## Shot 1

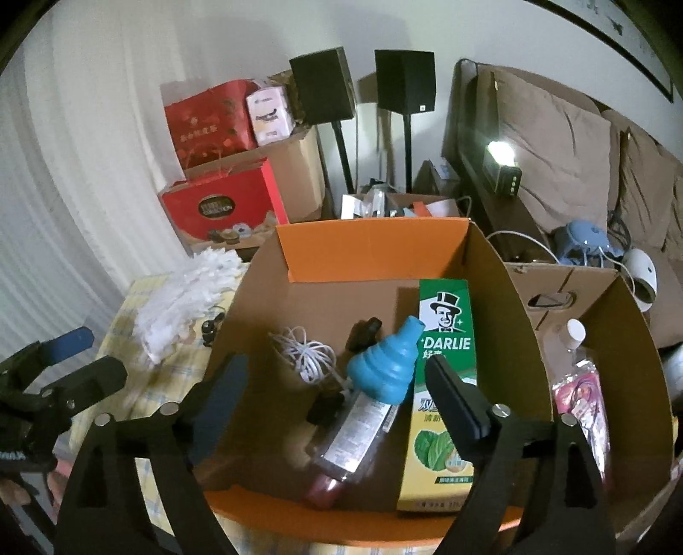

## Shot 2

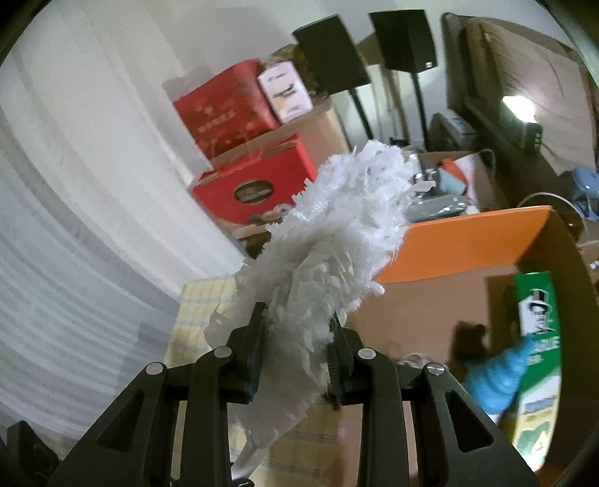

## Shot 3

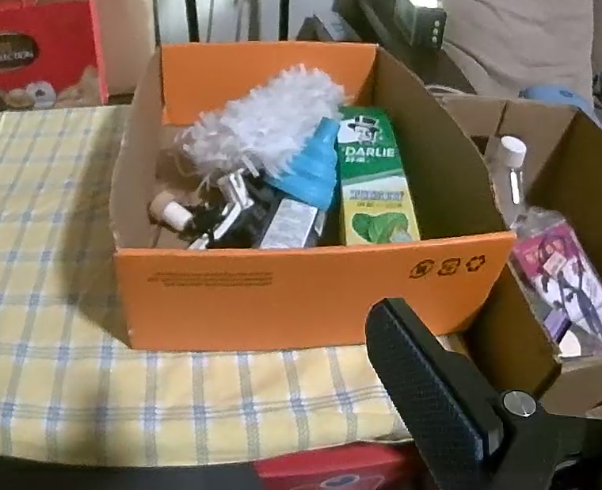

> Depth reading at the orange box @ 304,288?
0.274 metres
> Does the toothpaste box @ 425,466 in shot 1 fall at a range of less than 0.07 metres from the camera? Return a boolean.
false
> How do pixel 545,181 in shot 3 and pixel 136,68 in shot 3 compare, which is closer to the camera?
pixel 545,181 in shot 3
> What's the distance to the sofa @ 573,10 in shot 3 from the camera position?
0.981 metres
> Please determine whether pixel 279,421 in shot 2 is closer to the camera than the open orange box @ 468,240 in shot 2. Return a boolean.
true
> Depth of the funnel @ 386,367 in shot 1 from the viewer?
0.208 metres
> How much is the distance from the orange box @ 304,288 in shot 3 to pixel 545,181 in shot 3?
0.466 metres
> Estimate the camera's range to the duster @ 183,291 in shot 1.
0.317 metres
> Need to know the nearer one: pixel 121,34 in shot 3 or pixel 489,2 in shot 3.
pixel 121,34 in shot 3
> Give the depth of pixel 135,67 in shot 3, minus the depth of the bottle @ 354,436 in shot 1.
0.664 metres
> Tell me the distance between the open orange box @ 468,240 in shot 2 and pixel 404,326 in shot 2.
0.120 metres
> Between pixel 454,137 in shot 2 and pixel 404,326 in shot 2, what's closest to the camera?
pixel 404,326 in shot 2
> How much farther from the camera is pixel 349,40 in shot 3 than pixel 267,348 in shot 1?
0.749 metres
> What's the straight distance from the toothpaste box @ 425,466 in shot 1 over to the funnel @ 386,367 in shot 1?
0.089 metres
